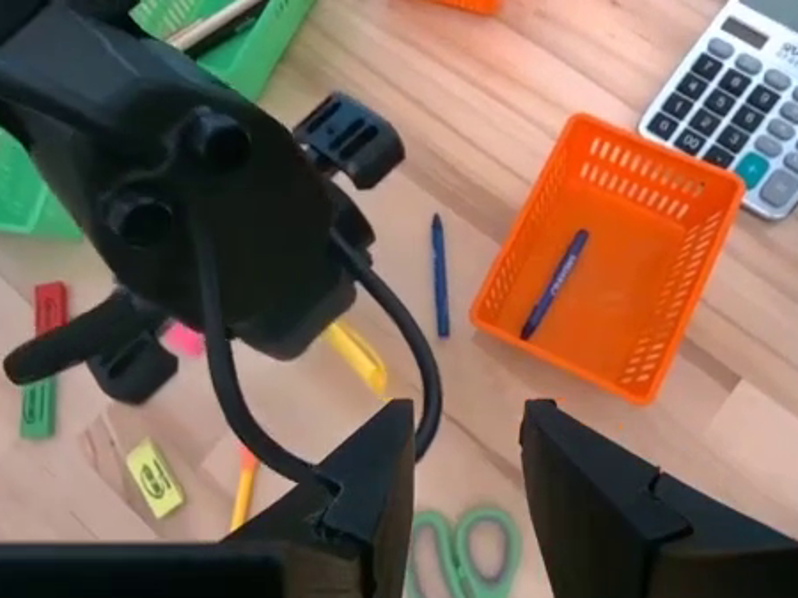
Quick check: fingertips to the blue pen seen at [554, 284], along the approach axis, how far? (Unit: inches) About 10.8 in along the axis.
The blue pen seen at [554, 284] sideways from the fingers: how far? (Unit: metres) Roughly 0.078 m right.
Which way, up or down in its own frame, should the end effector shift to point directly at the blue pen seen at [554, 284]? Shift down.
